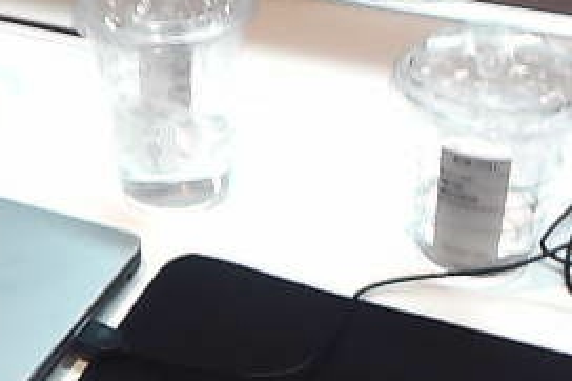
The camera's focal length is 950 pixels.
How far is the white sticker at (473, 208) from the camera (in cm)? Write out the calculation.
Physical span ≈ 3.0 cm
Edge pixels: (437, 205), (502, 212)
Apparent span = √((502 − 437)² + (212 − 205)²) = 65 px
Distance from the camera = focal length × physical span ÷ apparent span = 950 × 3.0 ÷ 65 = 43.8 cm
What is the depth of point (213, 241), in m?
0.53
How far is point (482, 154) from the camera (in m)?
0.44
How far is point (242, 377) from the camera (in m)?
0.43
